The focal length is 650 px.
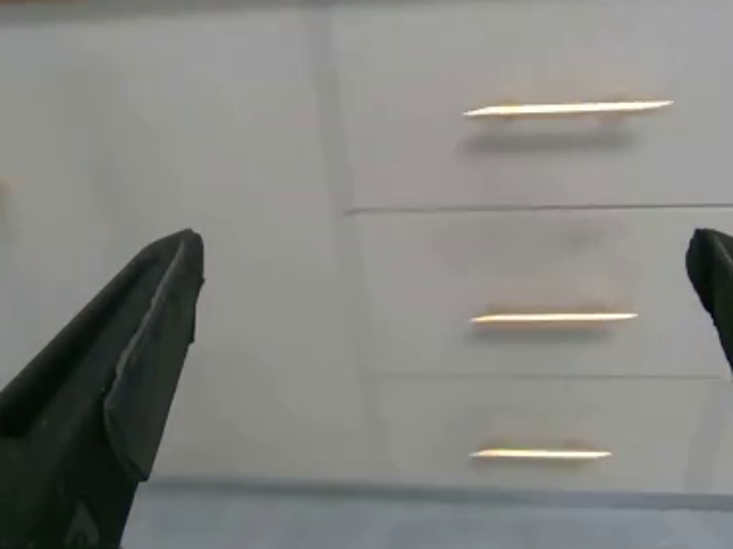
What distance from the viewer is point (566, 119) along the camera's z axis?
543mm

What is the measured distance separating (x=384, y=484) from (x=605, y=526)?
1.049 ft

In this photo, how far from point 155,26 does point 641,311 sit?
52.7 cm

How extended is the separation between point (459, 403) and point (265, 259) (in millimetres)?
285

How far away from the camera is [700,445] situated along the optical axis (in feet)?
2.506

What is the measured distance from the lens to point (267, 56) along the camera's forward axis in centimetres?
54.3

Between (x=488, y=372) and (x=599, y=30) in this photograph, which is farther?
(x=488, y=372)

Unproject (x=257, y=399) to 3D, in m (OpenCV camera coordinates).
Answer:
(-0.132, 0.153, 0.804)

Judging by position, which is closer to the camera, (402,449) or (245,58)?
(245,58)

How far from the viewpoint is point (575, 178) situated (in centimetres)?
57.4

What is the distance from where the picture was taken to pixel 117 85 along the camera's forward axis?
1.892 feet

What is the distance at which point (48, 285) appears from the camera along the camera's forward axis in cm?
73.3

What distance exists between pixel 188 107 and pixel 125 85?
5.6 centimetres

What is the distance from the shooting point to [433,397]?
2.500 feet

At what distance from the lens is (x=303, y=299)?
69.9 cm

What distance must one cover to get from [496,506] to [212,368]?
46.0 cm

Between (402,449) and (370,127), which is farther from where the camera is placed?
(402,449)

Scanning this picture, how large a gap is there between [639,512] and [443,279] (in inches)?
20.48

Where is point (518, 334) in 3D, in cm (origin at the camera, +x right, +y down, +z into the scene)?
(16.3, 6.4, 68.9)

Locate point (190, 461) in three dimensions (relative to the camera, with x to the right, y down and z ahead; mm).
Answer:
(-237, 253, 897)

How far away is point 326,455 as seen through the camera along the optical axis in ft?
2.798
